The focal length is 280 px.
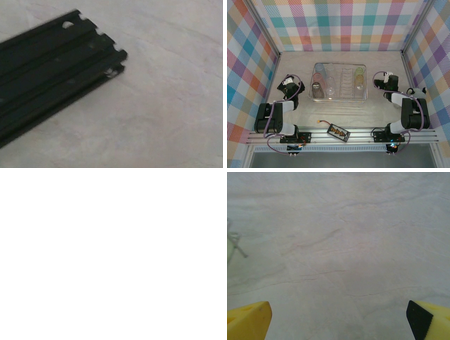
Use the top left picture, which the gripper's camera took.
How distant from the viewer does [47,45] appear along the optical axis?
189 millimetres

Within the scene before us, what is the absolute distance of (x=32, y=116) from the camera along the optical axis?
0.536 feet

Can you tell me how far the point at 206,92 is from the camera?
0.678ft

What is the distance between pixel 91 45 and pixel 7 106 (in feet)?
0.230

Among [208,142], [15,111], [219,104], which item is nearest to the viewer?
[15,111]

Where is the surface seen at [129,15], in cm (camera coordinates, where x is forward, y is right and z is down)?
(25.4, 1.7, -6.1)

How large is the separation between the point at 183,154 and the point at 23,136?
101 mm

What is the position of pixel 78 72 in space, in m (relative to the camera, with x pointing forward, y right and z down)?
(0.182, -0.021, -0.007)

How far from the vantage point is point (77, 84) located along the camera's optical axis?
17.6cm

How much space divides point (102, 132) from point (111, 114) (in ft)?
0.051

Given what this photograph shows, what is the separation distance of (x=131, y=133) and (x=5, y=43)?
10.1cm

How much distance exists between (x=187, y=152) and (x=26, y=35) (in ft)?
0.436

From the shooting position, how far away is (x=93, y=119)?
7.17 inches

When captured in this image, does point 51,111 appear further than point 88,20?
No

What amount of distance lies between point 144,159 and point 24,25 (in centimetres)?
14.4

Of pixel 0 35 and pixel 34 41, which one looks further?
pixel 0 35

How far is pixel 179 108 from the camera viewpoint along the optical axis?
195 mm

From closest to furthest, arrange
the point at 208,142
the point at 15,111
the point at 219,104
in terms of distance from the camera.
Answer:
1. the point at 15,111
2. the point at 208,142
3. the point at 219,104

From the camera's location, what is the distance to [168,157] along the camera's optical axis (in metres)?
0.171

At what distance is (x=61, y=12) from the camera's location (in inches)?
9.69

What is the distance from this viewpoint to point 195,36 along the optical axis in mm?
246

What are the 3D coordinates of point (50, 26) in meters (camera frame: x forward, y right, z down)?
(0.201, -0.044, -0.041)

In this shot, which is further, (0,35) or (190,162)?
(0,35)
